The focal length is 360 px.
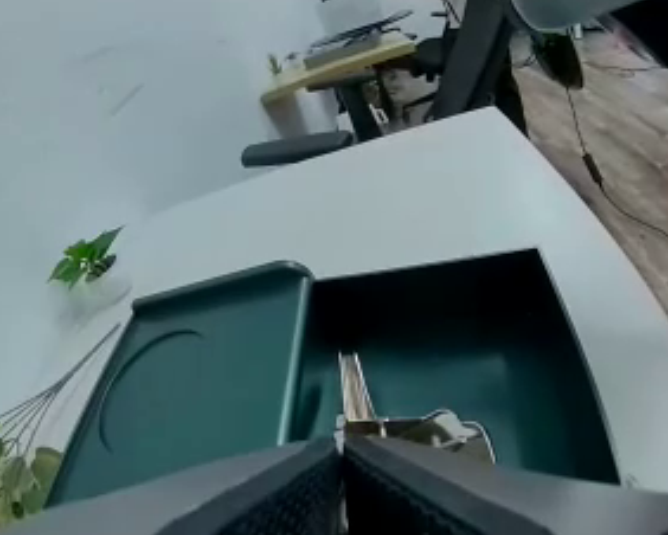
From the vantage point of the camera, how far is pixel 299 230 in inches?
15.04

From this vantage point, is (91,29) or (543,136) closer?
(91,29)

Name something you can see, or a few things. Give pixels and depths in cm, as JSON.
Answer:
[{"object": "open container", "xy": [574, 377], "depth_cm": 13.7}]

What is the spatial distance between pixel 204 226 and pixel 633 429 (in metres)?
0.50

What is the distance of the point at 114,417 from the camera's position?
0.18 metres

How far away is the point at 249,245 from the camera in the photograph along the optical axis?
39.7 centimetres

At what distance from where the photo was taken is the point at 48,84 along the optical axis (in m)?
0.43

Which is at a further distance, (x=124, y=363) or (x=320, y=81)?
(x=320, y=81)

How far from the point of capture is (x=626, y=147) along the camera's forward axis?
1379 millimetres

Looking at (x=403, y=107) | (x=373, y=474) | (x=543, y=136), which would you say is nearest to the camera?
(x=373, y=474)

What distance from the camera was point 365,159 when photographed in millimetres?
454

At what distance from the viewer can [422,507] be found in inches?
2.88

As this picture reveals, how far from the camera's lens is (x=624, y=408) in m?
0.15

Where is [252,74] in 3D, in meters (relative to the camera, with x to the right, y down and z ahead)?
(-0.318, -0.751, 1.254)

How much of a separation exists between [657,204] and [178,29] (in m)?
1.75

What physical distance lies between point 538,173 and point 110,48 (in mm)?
772

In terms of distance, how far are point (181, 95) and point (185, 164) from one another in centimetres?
19.5

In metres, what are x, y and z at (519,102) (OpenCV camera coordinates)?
(0.791, -0.694, 1.322)
